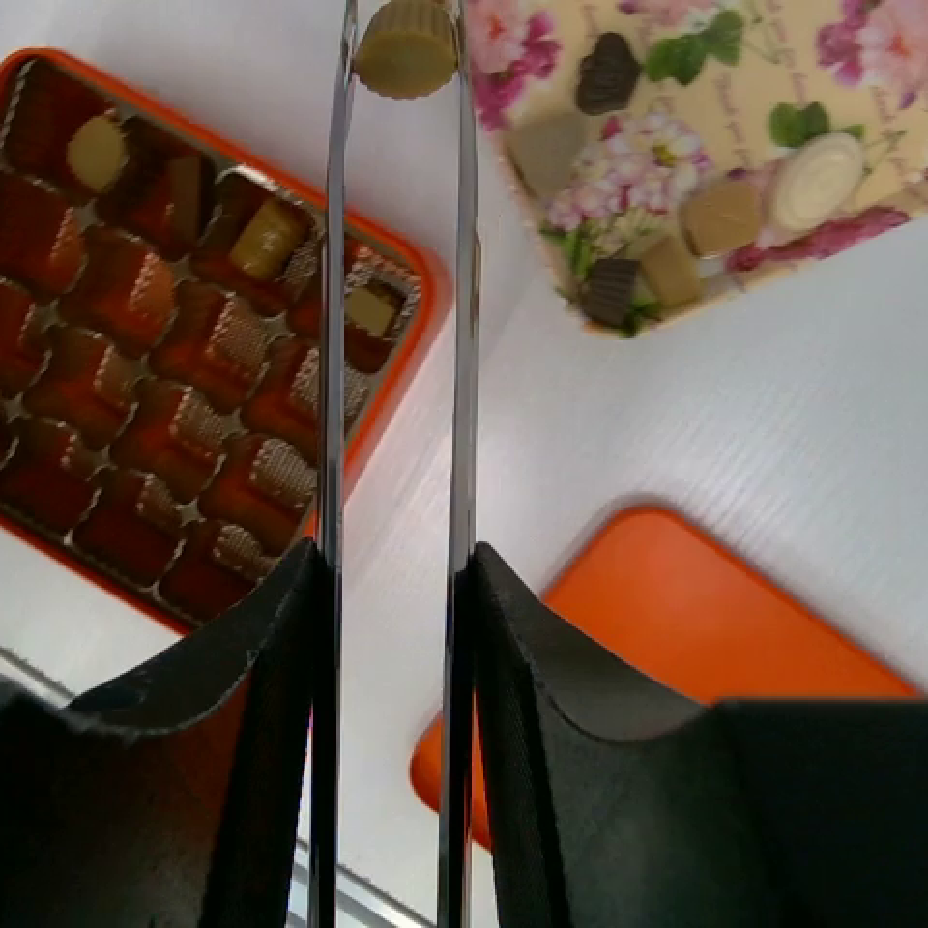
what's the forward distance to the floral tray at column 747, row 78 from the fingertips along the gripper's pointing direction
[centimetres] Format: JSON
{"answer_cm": 20.2}
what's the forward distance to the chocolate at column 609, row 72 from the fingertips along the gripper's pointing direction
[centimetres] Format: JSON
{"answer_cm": 19.8}
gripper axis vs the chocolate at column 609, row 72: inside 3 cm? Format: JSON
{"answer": false}
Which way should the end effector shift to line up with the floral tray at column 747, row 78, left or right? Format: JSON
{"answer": "right"}
